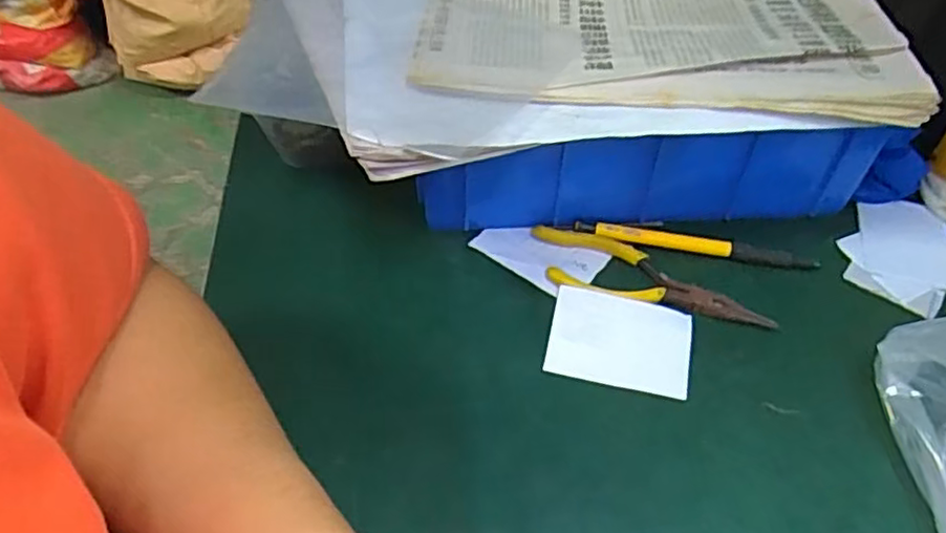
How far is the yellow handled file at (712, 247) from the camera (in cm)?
40.8
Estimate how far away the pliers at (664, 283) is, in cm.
39.3
